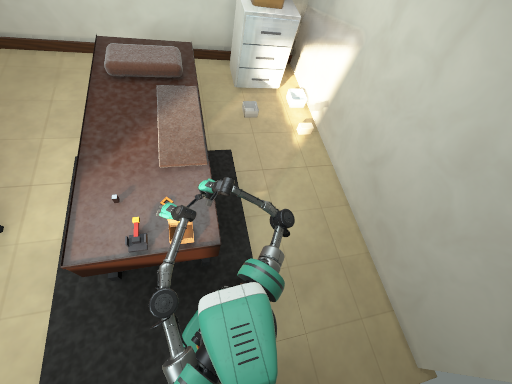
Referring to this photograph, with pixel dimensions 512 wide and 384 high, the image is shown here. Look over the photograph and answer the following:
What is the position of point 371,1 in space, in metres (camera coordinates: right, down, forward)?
(1.041, -1.718, 2.227)

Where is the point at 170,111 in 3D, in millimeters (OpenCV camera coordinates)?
(-689, -649, 1990)

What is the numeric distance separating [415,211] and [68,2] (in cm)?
413.3

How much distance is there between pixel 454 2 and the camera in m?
1.576

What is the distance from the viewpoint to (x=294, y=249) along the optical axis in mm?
2409

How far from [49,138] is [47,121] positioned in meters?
0.239

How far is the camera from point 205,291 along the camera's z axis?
205.8 cm

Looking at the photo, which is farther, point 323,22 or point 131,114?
point 323,22

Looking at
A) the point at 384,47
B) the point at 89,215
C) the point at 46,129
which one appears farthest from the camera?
the point at 46,129

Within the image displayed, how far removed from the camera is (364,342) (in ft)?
6.935

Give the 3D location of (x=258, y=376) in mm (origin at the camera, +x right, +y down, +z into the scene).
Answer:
(6, 447, 599)

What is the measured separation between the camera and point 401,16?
1.949 meters

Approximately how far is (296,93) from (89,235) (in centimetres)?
305.8

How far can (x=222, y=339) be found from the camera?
65.5 cm

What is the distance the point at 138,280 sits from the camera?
2.004m

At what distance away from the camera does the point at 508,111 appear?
1.364 metres

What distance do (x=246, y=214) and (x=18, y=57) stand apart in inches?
130.69

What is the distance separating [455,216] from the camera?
168.7 cm

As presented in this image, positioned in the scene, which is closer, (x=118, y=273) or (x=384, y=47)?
(x=118, y=273)

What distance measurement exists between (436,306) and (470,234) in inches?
25.84

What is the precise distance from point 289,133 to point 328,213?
1156 mm

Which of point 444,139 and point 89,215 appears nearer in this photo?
point 89,215

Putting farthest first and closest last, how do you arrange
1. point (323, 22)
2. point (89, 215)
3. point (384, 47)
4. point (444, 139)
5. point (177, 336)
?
point (323, 22) → point (384, 47) → point (444, 139) → point (89, 215) → point (177, 336)
